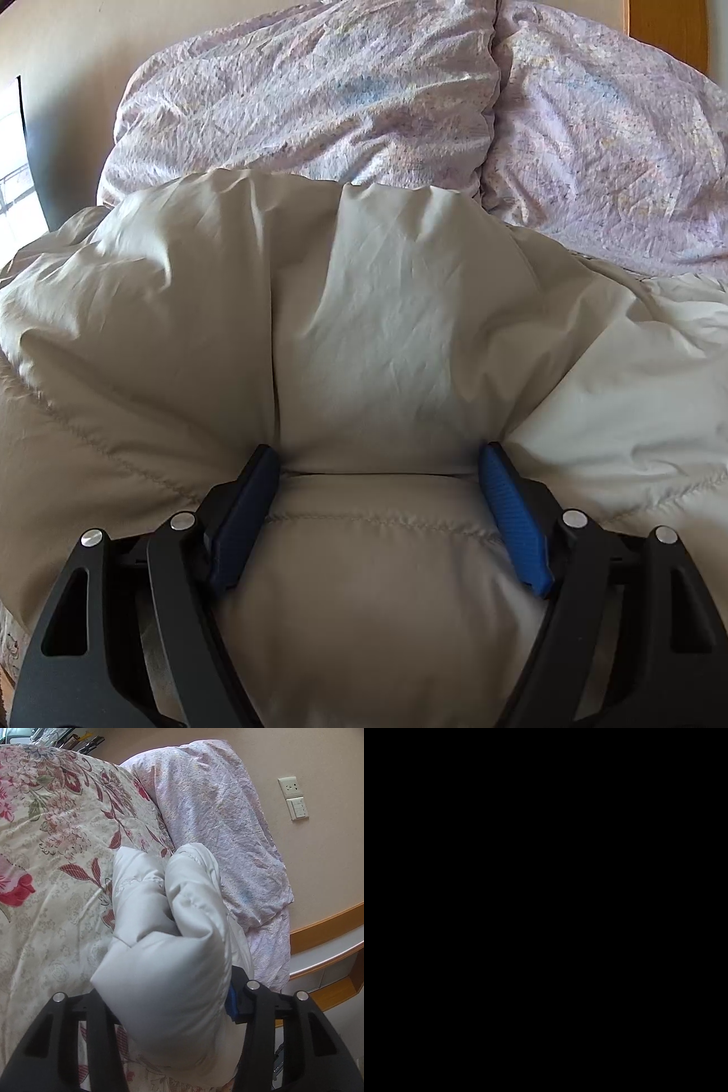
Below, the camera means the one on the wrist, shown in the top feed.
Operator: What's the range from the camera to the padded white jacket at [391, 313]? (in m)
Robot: Approx. 0.107 m
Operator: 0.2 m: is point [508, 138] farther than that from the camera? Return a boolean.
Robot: True
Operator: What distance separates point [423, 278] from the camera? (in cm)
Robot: Approx. 10.6 cm
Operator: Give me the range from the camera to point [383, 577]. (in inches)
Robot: Approx. 3.2 in
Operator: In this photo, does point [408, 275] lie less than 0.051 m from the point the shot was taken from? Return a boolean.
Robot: False
